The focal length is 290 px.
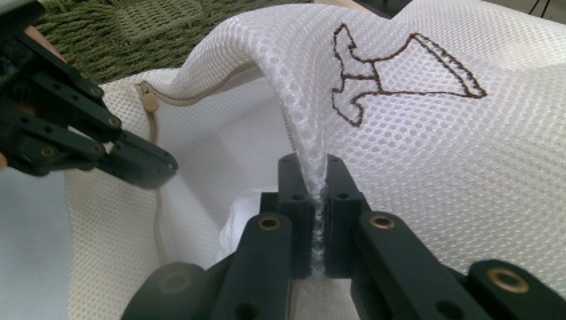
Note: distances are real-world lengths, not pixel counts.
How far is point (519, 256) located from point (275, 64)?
0.361 ft

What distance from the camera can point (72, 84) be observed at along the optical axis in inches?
6.86

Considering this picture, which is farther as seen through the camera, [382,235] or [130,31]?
[130,31]

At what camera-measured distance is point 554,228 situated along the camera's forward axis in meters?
0.101

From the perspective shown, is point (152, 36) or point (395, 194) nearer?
point (395, 194)

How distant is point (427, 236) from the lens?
0.111m

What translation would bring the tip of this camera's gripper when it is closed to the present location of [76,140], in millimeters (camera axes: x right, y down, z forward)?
(-120, -17, 44)

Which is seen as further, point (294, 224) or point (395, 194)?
point (395, 194)

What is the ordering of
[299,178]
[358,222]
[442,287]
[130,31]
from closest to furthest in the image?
[442,287], [358,222], [299,178], [130,31]

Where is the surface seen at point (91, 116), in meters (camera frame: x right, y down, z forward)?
(-0.113, -0.026, 0.171)

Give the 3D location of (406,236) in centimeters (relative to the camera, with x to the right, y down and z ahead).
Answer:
(2.8, 1.7, 6.5)

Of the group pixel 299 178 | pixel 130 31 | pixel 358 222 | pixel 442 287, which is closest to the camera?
pixel 442 287

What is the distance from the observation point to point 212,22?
30.8 centimetres

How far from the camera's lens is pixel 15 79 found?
0.501 ft

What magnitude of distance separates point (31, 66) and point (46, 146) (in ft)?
0.159

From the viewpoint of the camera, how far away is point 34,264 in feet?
0.719

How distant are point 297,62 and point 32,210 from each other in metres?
0.271

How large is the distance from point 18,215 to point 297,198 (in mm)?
278

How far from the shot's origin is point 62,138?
0.151m

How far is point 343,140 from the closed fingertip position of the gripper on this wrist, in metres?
0.030

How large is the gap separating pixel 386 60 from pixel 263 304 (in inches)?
6.03

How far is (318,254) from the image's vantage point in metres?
0.086

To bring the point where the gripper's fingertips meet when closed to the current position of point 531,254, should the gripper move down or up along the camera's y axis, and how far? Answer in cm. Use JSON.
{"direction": "down", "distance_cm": 2.7}

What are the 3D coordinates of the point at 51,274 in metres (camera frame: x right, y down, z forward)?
(-0.173, 0.086, 0.216)

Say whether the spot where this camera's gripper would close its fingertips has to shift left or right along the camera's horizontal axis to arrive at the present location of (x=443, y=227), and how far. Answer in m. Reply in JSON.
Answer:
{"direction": "right", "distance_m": 0.051}

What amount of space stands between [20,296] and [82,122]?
14.1 cm

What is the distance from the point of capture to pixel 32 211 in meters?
0.244
